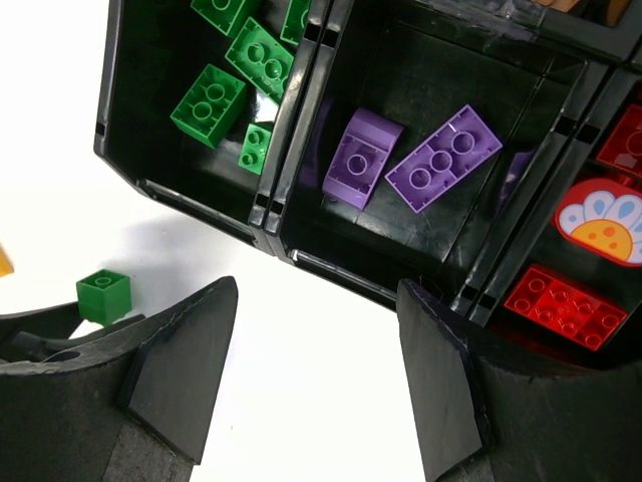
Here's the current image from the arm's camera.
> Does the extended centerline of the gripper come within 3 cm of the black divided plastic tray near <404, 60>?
No.
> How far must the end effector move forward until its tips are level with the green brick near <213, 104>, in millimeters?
162 mm.
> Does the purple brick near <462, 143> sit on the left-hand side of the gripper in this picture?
No.
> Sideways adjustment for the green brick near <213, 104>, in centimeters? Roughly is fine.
Left by 8 cm.
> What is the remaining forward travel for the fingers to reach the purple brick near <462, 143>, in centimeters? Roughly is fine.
11 cm.
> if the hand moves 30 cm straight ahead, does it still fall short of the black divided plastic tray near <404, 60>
No.
